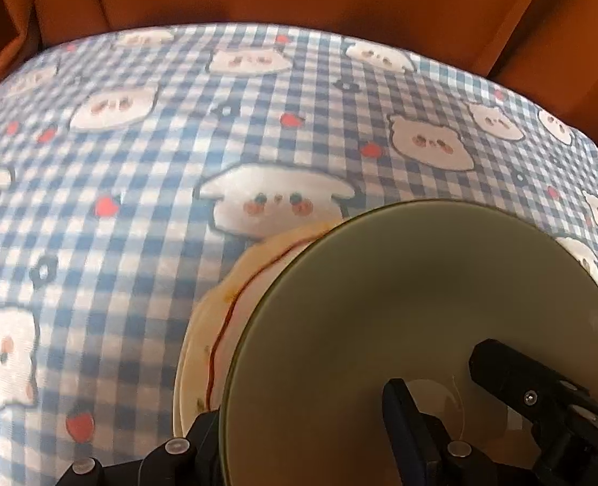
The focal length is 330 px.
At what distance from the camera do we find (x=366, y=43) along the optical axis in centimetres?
40.8

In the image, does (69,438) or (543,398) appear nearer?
(543,398)

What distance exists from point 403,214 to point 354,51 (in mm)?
412

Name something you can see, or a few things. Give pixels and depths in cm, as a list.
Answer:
- blue checked tablecloth (112, 256): 20.7 cm

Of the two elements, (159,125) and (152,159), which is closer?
(152,159)

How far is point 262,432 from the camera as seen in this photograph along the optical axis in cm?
7.3

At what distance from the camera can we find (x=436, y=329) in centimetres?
11.0

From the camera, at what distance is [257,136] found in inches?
11.08

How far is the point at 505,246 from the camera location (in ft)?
0.30

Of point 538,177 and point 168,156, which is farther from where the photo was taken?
point 538,177

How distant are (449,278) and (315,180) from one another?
176mm

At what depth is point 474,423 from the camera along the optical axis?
10.2 centimetres

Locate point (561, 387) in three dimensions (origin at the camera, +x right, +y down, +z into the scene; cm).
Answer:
(8.1, 4.0, 7.0)

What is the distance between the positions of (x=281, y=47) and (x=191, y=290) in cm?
34.3

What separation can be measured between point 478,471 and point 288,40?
479 millimetres

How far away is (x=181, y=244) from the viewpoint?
219 mm

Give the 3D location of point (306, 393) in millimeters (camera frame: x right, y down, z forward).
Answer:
(2, 43, 89)

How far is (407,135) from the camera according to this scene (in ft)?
1.05
